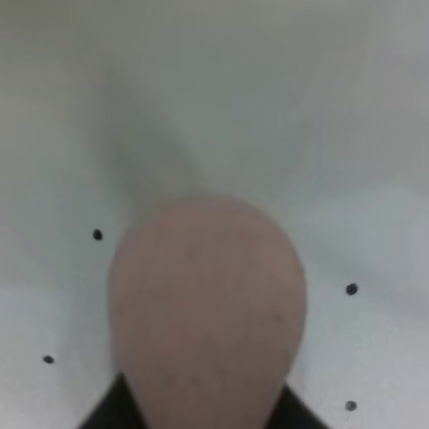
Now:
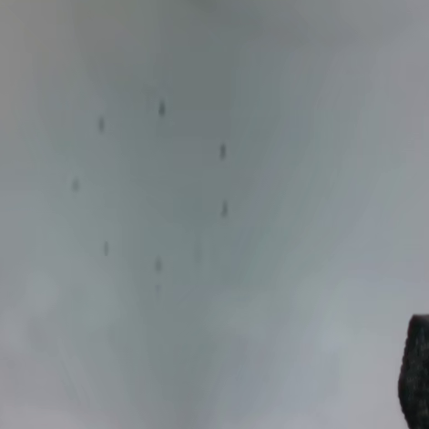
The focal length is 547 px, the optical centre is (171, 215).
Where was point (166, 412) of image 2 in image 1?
out of view
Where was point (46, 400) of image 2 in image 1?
out of view
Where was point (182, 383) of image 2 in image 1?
out of view
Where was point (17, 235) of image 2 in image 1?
out of view
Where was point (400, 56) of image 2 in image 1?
out of view
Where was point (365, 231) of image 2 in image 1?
out of view
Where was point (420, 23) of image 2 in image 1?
out of view
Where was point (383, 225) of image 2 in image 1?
out of view
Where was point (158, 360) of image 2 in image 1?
out of view
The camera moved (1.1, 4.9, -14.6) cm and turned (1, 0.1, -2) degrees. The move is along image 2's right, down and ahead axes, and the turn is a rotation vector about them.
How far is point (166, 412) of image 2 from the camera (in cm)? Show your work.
In image 1: out of view, so can't triangulate
Depth: about 30.1 cm
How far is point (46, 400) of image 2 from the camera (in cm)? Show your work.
In image 1: out of view, so can't triangulate
Depth: about 30.3 cm
